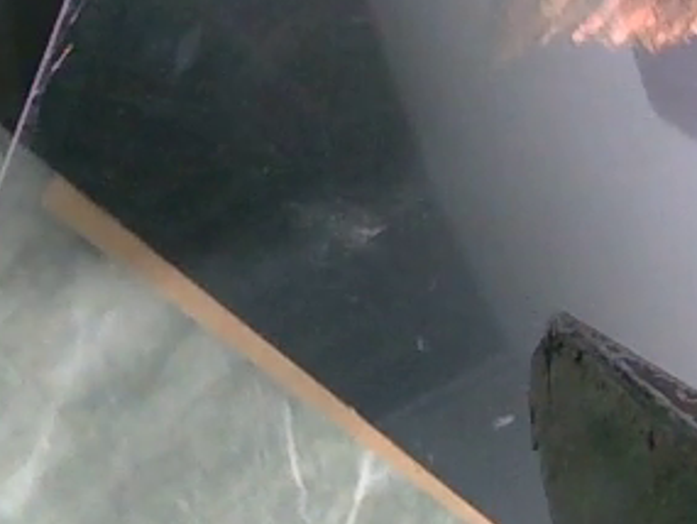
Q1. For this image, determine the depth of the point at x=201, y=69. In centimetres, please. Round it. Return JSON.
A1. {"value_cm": 15}

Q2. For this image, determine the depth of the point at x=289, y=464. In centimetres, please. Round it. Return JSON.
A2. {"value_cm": 20}

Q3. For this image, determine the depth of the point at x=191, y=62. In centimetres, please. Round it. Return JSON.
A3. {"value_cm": 15}

